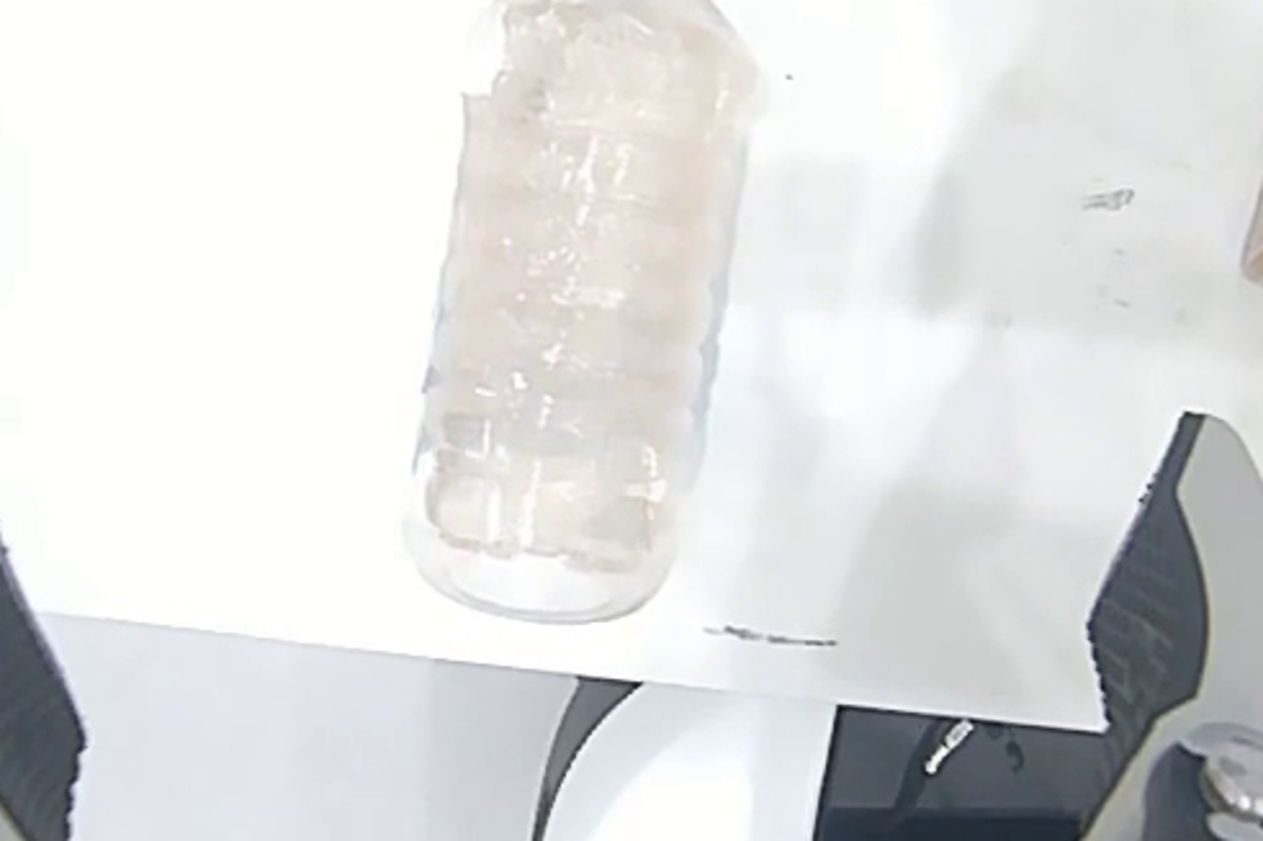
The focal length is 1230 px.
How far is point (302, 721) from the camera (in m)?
1.04
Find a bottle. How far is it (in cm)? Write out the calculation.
Location: (616, 96)
Edge pixels: (456, 195), (732, 241)
Size in the image = √((732 − 456)² + (241 − 195)²) = 280 px
Actual size ≈ 6.5 cm
Depth = focal length × actual size ÷ size in the image = 1230 × 6.5 ÷ 280 = 28.6 cm
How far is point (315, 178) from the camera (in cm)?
32.3
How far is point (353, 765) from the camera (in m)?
1.05
